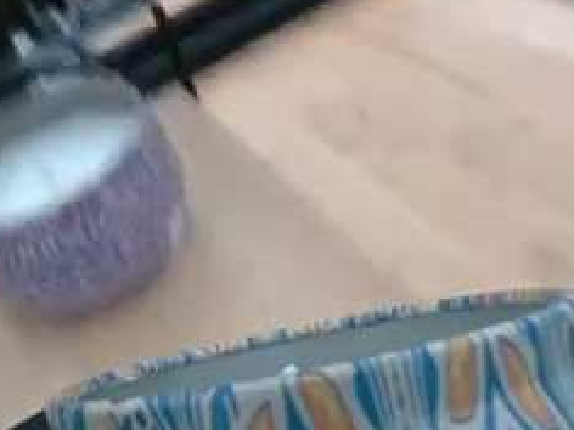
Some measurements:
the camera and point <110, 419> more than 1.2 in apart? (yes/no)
Yes
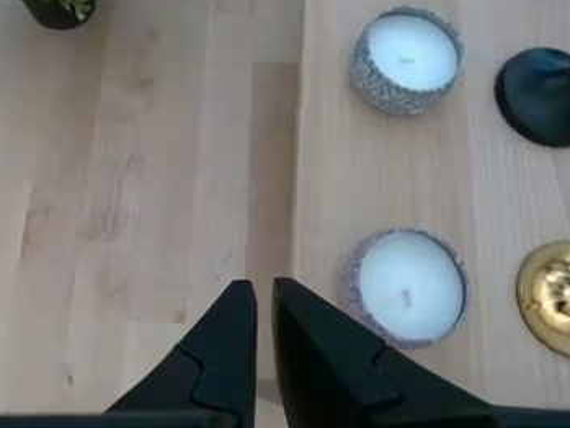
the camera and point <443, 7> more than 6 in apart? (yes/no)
Yes
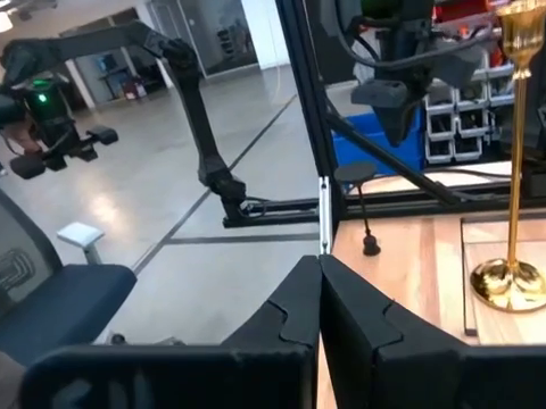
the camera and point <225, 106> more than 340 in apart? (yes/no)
No
